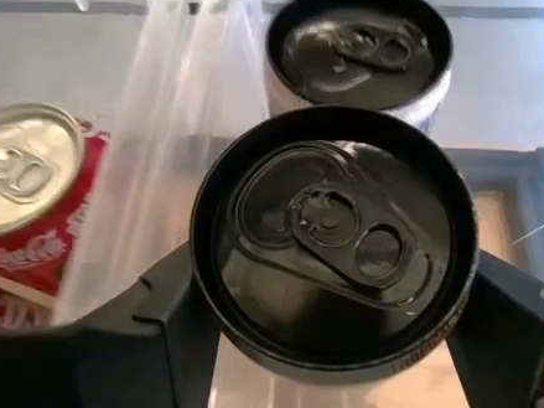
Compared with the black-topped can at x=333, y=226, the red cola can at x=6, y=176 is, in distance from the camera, farther.
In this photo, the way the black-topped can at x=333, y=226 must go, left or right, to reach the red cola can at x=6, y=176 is left.
